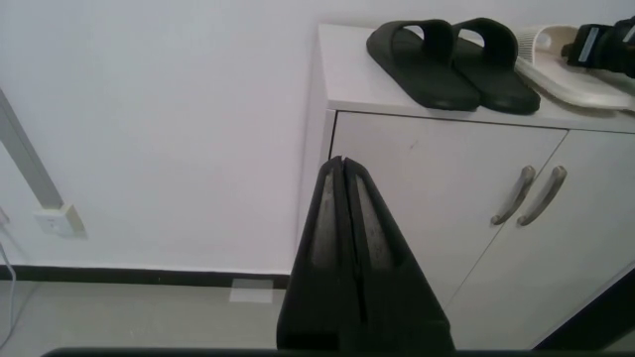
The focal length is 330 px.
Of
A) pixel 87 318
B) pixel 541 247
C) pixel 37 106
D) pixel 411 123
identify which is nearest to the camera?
pixel 411 123

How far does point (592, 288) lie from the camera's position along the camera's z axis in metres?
0.516

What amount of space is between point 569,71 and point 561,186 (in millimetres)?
128

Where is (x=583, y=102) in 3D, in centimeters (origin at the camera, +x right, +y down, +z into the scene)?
(26.8, -7.9, 32.3)

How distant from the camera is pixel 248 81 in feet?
1.754

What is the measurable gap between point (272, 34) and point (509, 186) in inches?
15.34

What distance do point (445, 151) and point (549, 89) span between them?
0.434 feet

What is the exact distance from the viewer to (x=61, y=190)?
653 mm

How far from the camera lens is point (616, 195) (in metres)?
0.394

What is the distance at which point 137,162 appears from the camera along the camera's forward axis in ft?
2.035

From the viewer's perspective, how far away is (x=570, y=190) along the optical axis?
0.380m

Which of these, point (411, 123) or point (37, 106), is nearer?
point (411, 123)

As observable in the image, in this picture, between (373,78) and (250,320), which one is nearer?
(373,78)

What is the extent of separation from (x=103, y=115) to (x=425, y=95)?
540mm

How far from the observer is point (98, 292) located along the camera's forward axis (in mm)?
816

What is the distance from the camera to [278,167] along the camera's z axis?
2.087ft

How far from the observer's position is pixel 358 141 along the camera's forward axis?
31.0cm

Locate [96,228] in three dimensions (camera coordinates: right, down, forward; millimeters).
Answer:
(-487, 105, 721)

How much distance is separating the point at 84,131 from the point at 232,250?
1.283ft

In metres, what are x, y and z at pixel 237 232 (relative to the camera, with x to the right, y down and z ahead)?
(-0.179, 0.117, 0.748)

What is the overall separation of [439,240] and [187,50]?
18.21 inches

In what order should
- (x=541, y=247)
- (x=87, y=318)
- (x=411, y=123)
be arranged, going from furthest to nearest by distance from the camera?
(x=87, y=318), (x=541, y=247), (x=411, y=123)

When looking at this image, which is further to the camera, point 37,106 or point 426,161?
point 37,106
